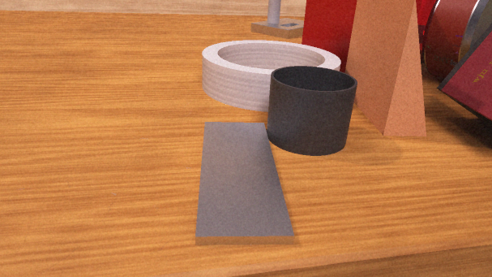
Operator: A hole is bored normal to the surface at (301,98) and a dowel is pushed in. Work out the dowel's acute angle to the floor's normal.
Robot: Approximately 90°
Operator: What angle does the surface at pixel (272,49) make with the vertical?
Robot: Approximately 0°
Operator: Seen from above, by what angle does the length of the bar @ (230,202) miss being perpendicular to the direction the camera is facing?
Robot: Approximately 86°
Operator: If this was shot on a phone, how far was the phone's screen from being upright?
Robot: Approximately 27°
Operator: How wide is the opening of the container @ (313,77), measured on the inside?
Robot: Approximately 4 centimeters
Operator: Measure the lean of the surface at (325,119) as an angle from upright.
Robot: Approximately 0°
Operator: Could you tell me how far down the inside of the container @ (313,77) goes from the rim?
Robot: Approximately 3 centimeters
